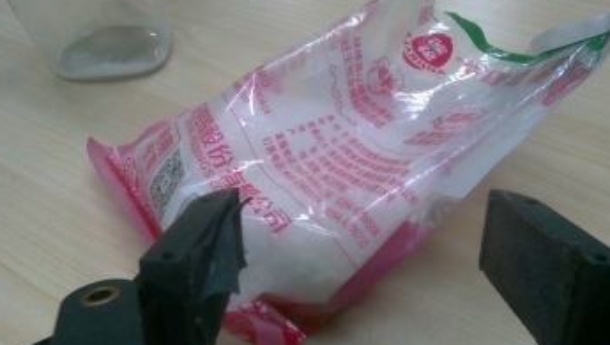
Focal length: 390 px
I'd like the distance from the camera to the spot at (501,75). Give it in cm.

16.9

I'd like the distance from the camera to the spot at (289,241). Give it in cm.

11.6

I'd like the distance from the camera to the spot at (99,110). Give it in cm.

23.4

